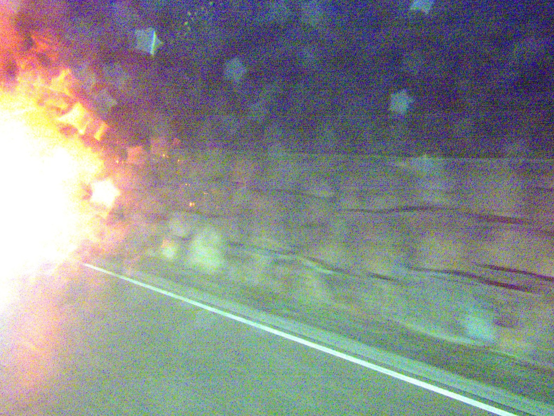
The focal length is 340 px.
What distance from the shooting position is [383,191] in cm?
539

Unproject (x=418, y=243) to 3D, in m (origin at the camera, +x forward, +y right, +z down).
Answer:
(4.95, 2.09, 0.50)

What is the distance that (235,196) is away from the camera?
6.90m

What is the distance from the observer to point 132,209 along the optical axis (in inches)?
339

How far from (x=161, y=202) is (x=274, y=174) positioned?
3.04m

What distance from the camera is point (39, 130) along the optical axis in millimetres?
19440

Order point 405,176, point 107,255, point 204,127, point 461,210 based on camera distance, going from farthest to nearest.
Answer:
point 204,127
point 107,255
point 405,176
point 461,210

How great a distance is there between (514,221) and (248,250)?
14.1 feet

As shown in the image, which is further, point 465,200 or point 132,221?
point 132,221

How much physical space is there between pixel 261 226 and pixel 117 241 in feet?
14.0

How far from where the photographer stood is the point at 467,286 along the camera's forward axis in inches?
176

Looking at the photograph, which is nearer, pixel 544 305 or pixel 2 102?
pixel 544 305

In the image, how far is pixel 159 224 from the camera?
26.1 ft

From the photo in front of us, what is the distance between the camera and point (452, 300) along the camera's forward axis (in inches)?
178

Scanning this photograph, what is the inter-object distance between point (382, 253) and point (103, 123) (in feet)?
49.4

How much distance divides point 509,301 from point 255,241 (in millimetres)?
4069

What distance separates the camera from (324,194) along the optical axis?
19.7ft

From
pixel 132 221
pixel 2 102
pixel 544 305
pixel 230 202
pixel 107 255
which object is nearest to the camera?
pixel 544 305

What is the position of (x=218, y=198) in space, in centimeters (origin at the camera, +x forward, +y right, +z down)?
(711, -120, -20)

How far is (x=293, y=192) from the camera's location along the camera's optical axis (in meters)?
6.32

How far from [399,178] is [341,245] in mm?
1379

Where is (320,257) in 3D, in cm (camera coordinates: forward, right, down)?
(572, 74, 79)

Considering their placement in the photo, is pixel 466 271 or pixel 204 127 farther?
pixel 204 127
